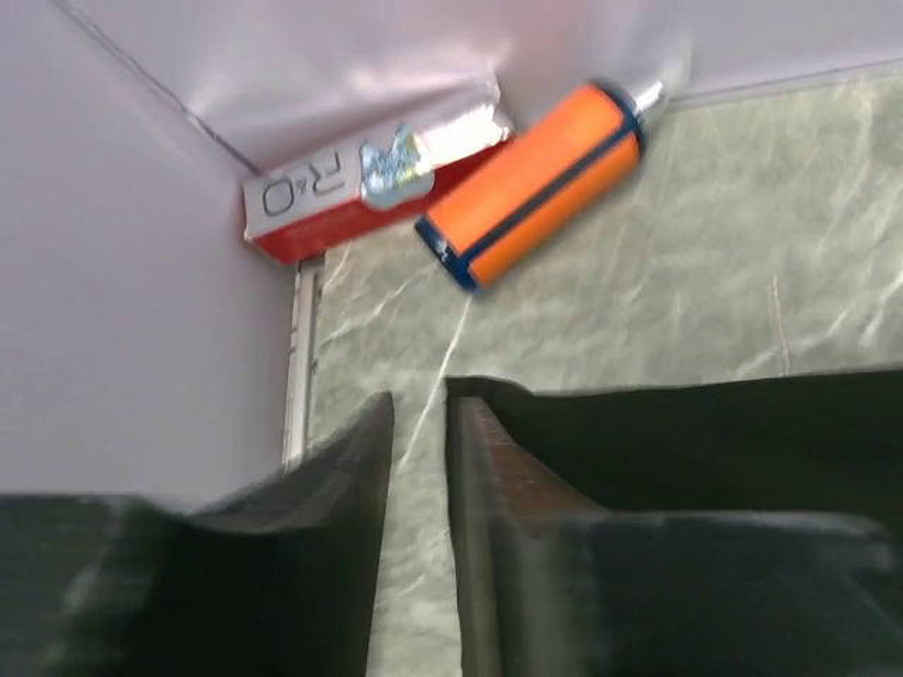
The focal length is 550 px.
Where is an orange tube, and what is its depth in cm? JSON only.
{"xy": [543, 185], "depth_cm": 30.3}
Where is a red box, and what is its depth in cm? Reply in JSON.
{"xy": [368, 175], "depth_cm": 35.1}
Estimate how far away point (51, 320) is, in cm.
24.0
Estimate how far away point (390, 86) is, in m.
0.336
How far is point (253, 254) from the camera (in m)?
0.385
